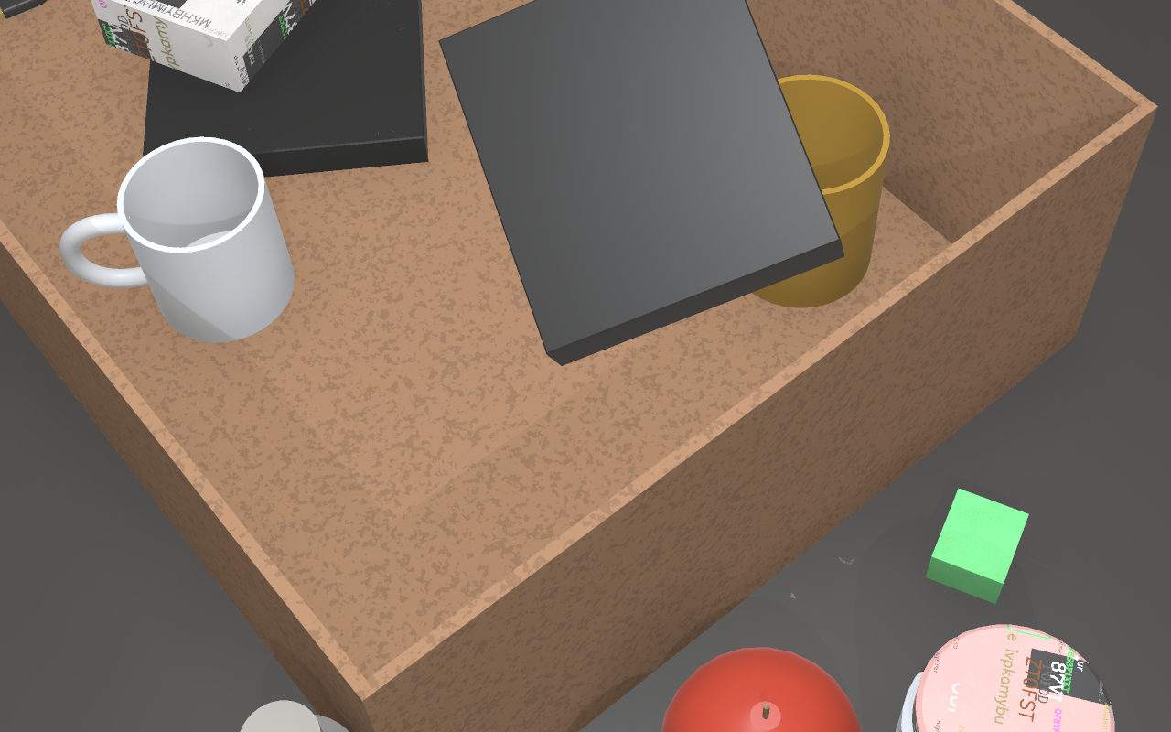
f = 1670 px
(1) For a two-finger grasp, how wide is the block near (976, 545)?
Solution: It's about 32 mm across.
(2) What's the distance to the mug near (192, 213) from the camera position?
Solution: I'd say 862 mm.
